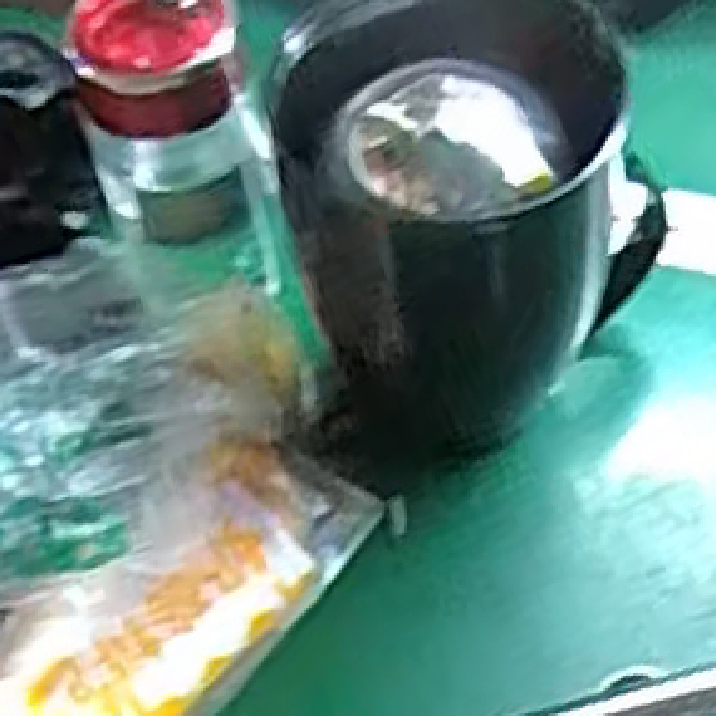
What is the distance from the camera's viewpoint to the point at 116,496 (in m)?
0.557

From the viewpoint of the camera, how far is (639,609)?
0.625 metres

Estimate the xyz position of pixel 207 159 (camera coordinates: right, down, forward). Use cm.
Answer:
(-6.1, -8.0, 61.7)

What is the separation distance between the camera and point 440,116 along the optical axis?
0.553m

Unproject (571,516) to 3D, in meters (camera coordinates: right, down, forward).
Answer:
(0.089, 0.065, 0.642)

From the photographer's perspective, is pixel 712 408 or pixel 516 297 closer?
pixel 516 297

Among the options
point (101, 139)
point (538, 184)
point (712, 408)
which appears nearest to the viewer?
point (538, 184)

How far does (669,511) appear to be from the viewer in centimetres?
64.6

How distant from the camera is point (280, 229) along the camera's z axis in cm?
68.7

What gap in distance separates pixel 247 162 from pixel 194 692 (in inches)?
8.20

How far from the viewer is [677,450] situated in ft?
2.153

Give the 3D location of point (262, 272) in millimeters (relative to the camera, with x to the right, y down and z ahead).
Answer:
(-44, -39, 706)

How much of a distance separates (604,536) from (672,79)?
0.281m

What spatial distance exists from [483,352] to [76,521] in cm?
16.7

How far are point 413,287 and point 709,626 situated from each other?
0.608ft

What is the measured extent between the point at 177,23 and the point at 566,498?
0.251 meters

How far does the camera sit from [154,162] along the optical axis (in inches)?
24.00

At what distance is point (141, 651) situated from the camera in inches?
22.88

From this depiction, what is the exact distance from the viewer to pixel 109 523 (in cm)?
54.9

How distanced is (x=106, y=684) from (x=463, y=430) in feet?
0.571

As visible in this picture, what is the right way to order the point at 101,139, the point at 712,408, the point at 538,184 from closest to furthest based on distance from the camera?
1. the point at 538,184
2. the point at 101,139
3. the point at 712,408

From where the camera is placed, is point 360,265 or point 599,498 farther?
point 599,498

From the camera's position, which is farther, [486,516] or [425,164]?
[486,516]
